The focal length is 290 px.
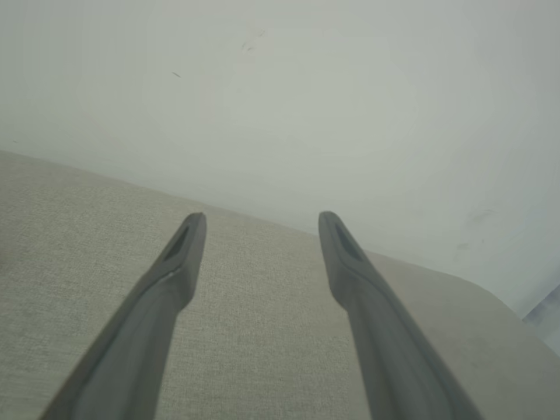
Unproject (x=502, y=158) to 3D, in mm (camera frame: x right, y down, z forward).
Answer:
(558, -128, 713)

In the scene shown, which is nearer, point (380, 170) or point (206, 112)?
point (206, 112)

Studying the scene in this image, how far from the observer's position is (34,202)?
31.2 cm

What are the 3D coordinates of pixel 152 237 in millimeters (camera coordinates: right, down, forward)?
(-155, 33, 342)

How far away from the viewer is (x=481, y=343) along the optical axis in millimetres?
428

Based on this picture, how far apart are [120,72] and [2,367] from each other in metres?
0.49

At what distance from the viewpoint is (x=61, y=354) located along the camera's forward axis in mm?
198

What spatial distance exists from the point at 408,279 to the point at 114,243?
1.513 feet

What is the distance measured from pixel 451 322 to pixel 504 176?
0.51 metres

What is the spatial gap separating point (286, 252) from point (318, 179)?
27.4 cm

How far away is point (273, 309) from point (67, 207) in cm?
27.0

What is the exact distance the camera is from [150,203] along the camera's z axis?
409 millimetres

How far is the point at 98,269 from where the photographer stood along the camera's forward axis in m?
0.27

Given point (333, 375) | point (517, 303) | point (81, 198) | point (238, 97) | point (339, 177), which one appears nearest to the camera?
point (333, 375)

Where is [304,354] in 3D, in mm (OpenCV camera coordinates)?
(23, 142, 284)

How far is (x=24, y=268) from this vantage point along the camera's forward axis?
24.0 cm

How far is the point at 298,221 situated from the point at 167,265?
625 millimetres

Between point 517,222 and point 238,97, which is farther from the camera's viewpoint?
point 517,222

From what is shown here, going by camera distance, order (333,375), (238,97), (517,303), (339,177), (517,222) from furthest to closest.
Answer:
(517,303) > (517,222) > (339,177) > (238,97) > (333,375)

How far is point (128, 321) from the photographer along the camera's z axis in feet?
0.21

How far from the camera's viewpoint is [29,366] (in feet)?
0.60

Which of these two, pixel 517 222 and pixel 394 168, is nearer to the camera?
pixel 394 168

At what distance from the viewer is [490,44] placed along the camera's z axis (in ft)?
1.89
